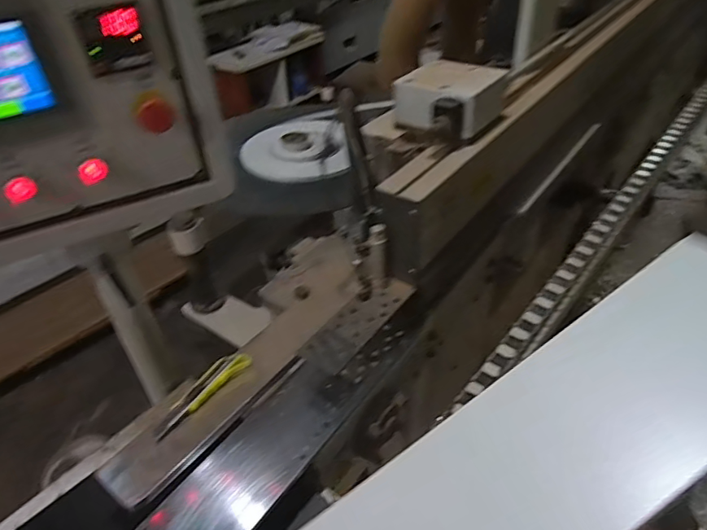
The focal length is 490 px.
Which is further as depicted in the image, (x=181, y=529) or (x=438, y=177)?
(x=438, y=177)

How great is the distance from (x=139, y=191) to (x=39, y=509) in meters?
0.507

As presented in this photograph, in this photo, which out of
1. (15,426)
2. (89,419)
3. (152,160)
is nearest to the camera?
(152,160)

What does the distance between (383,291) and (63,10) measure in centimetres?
57.7

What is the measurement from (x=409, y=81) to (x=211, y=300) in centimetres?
83.0

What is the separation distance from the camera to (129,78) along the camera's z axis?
56.7 cm

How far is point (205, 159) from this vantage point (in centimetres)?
65.7

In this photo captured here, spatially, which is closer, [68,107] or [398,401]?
[68,107]

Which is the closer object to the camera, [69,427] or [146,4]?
[146,4]

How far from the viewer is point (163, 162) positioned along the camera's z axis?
63.0cm

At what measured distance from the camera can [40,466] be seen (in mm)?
1681

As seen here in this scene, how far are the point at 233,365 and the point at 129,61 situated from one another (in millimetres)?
453

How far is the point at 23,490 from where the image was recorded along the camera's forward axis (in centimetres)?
161.1

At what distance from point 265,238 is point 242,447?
3.721 feet

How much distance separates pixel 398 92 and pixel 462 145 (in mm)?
153

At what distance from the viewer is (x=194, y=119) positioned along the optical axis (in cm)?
62.5

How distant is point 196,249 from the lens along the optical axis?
124.4 centimetres

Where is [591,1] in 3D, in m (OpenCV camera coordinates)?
(0.905, -0.999, 1.899)

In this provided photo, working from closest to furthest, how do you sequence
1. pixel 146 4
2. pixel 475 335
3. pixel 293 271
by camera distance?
pixel 146 4
pixel 293 271
pixel 475 335

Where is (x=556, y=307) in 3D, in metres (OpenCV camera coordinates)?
(0.374, 0.079, 0.912)

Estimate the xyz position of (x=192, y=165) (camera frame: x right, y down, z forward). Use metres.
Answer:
(-0.213, -0.131, 0.648)

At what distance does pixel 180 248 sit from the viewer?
1225 mm

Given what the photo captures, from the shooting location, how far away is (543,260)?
1521 millimetres
